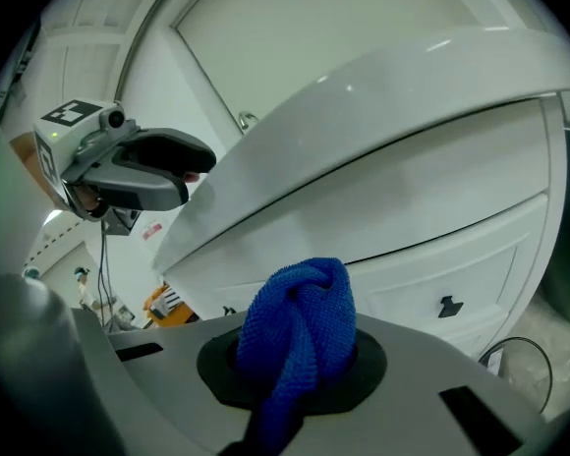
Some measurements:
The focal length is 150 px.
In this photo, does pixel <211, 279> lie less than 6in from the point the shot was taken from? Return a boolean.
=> false
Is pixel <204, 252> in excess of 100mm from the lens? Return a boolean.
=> true
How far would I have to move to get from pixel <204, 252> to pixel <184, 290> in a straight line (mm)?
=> 345mm
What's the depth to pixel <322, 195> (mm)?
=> 126mm
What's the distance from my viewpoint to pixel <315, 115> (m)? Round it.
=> 0.08m
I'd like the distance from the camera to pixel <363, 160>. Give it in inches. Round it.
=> 4in
